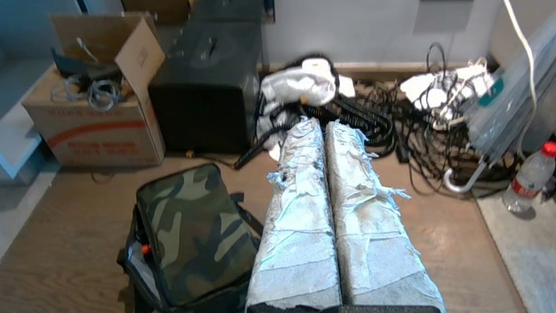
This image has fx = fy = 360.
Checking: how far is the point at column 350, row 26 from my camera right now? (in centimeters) 121.5
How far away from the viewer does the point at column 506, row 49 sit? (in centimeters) 114.3
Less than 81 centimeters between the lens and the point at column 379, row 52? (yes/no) No.
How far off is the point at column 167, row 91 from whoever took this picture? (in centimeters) 94.9
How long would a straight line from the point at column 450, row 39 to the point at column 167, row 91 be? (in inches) 37.6
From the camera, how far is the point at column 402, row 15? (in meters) 1.180
